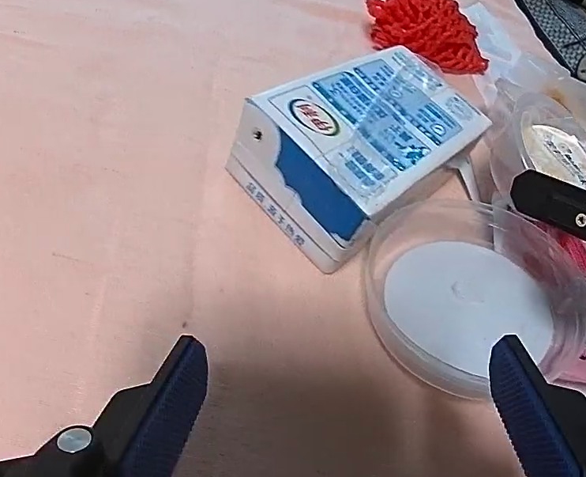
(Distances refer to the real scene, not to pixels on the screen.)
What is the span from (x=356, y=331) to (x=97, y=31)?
207 millimetres

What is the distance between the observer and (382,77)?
20.9 cm

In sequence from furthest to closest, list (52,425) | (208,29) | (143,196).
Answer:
(208,29)
(143,196)
(52,425)

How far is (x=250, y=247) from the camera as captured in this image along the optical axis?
188mm

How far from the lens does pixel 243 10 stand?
28.6cm

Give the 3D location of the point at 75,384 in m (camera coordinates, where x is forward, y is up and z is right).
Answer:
(0.138, -0.046, -0.069)

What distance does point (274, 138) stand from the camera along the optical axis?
0.569 ft

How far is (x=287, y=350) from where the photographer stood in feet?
0.549

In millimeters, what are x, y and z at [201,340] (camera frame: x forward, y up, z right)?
(160, -34, -31)

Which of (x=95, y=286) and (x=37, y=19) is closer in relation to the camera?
(x=95, y=286)

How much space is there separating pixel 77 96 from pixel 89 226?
7.4 centimetres

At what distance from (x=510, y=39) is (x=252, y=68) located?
0.289 m

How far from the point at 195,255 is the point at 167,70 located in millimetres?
110

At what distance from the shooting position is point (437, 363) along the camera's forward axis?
0.574ft

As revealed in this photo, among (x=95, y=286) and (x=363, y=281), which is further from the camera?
(x=363, y=281)

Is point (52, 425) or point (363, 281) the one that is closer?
point (52, 425)

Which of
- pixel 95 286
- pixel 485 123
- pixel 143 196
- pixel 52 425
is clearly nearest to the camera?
pixel 52 425

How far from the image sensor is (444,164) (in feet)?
0.631

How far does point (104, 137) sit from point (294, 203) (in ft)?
0.293

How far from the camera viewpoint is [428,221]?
0.735ft

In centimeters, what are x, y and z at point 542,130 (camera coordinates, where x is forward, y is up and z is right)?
(21.2, 5.2, 12.2)

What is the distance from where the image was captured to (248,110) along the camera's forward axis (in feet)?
0.576

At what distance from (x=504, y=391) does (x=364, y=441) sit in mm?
69
